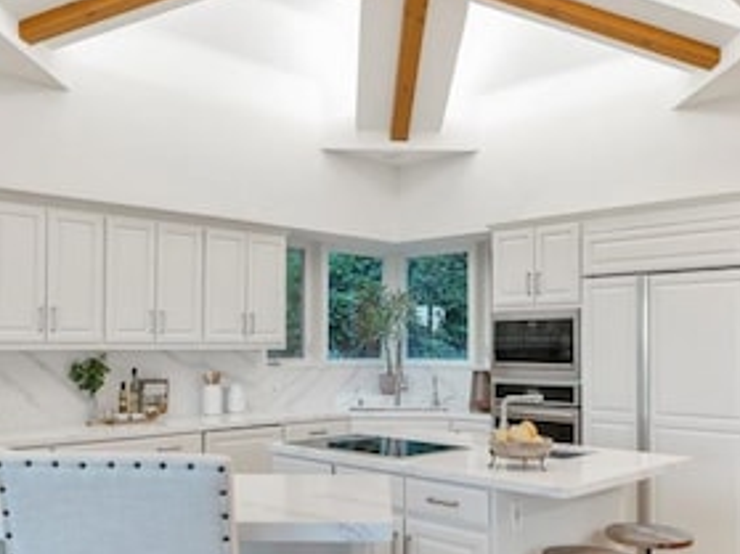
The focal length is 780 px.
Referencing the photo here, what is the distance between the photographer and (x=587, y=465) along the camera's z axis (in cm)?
316

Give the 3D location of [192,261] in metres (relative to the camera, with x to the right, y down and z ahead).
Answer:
(-1.13, -0.09, 5.05)

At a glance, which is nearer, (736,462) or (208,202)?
(736,462)

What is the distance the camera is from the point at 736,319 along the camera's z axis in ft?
14.2

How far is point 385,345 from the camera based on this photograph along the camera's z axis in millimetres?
6476

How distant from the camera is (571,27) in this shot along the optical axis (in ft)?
13.9

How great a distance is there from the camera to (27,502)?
1.30m

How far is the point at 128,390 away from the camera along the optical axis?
4.99m

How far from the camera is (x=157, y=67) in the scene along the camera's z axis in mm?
5022

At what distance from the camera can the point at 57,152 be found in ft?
14.6

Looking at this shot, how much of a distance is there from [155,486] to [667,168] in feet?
14.1

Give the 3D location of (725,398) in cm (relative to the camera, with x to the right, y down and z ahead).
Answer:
(199, 69, 432)

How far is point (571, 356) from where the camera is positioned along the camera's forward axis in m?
5.02

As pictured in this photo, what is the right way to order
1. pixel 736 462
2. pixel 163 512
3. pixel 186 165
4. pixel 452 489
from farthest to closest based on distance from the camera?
pixel 186 165 > pixel 736 462 > pixel 452 489 > pixel 163 512

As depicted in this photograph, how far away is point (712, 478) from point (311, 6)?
3.77 metres

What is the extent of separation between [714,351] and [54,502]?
3.95m

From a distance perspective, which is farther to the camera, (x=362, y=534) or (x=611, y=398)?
(x=611, y=398)

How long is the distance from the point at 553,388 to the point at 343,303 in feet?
6.58

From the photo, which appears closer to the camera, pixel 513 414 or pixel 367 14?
pixel 367 14

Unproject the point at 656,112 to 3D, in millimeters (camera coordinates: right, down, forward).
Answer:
(1766, -995, 4912)

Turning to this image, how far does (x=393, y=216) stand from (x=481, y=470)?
3.47 meters

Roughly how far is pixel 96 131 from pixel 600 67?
3.19 meters

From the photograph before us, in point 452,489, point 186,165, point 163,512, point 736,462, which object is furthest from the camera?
point 186,165
